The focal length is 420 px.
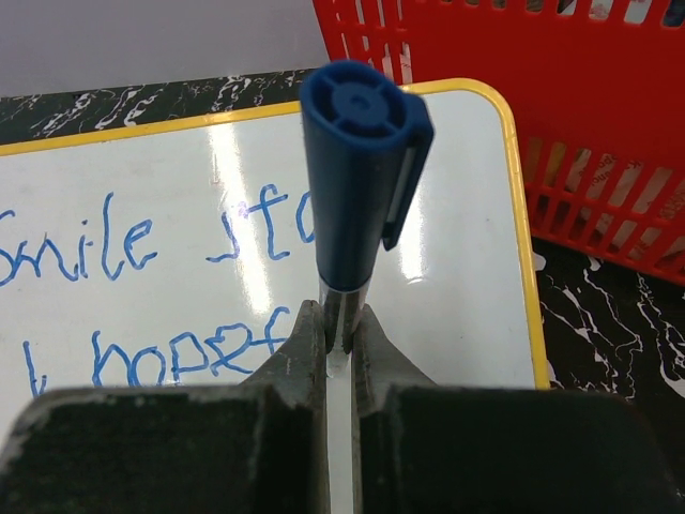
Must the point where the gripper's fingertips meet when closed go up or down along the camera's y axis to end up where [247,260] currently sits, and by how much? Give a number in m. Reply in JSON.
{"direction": "up", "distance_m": 0.020}

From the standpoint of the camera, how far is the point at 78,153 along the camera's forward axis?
221 mm

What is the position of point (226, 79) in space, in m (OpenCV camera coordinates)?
(-0.175, -0.264, 0.606)

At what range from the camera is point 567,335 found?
0.997 ft

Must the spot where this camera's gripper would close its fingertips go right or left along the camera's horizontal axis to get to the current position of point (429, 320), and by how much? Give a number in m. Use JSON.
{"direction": "right", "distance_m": 0.038}

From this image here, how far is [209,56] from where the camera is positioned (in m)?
0.589

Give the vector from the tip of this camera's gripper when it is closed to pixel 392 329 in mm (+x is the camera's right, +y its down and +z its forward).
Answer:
(22, 10, 34)

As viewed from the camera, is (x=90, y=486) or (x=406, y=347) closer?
(x=90, y=486)

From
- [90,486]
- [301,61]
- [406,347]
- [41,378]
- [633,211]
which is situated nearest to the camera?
[90,486]

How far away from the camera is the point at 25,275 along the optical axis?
0.221 metres

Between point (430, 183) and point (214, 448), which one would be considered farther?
point (430, 183)

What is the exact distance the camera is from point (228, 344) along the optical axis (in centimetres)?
19.6

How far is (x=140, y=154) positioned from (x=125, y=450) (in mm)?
214

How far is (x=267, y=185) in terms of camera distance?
202 millimetres

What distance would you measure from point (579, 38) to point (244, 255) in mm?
204

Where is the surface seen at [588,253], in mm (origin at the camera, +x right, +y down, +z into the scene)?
(191, -7, 328)

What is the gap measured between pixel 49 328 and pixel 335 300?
0.201 metres

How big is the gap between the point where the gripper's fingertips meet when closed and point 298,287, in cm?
5.1

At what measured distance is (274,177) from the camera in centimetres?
20.3

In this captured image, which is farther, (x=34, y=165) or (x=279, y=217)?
(x=34, y=165)

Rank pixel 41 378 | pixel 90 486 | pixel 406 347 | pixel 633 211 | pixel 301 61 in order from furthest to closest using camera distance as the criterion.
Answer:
pixel 301 61
pixel 633 211
pixel 41 378
pixel 406 347
pixel 90 486

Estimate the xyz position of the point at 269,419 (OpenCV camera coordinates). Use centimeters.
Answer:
(-0.8, 1.5, 4.1)

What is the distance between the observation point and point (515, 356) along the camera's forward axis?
17.3 centimetres

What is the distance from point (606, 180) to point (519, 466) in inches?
11.87

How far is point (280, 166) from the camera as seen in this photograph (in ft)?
0.668

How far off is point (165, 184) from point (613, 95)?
0.244 m

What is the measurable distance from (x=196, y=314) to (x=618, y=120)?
25.3cm
